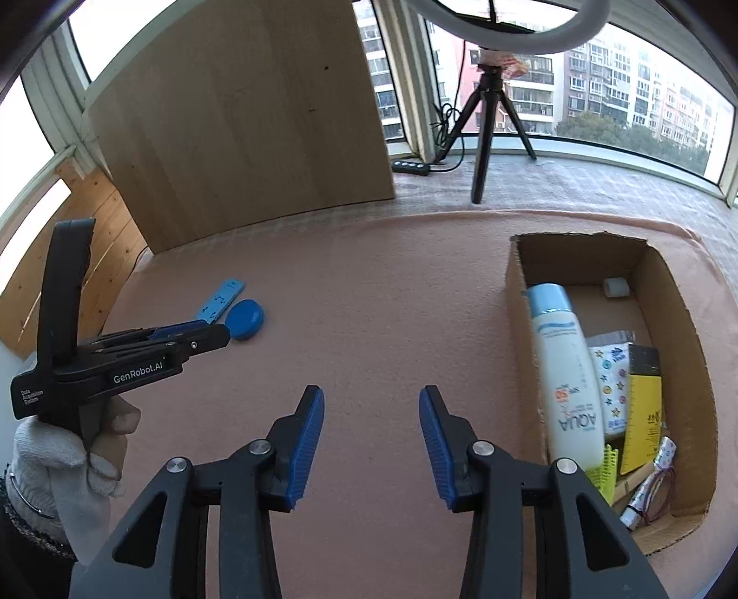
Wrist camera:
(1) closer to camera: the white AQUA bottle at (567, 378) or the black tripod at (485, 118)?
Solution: the white AQUA bottle
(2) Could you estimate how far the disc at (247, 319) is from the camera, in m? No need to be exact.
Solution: Around 0.28 m.
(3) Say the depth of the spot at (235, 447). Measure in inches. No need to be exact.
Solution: That's 8 in.
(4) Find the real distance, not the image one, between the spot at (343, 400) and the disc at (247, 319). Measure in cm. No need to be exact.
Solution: About 14 cm.
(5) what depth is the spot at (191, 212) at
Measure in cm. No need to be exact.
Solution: It's roughly 41 cm from the lens.
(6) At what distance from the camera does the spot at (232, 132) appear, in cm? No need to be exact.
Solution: Approximately 31 cm.
